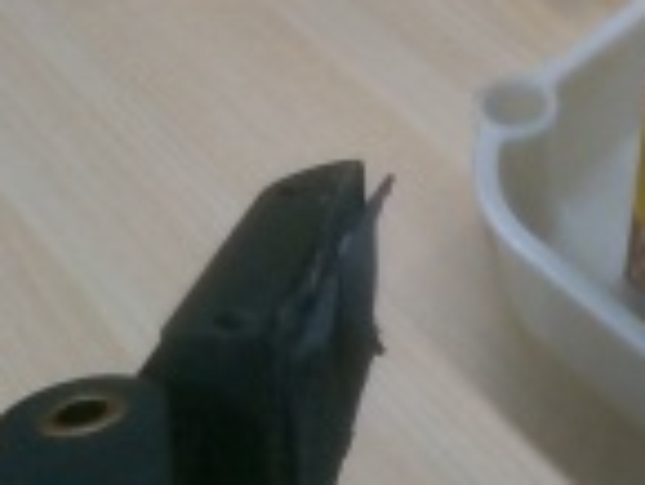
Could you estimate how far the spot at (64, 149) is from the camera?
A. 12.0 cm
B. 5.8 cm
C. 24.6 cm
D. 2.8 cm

C

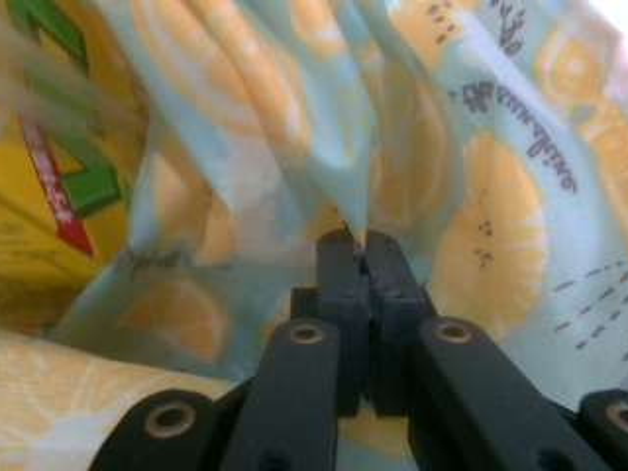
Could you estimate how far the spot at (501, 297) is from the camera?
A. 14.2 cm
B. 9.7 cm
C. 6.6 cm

B

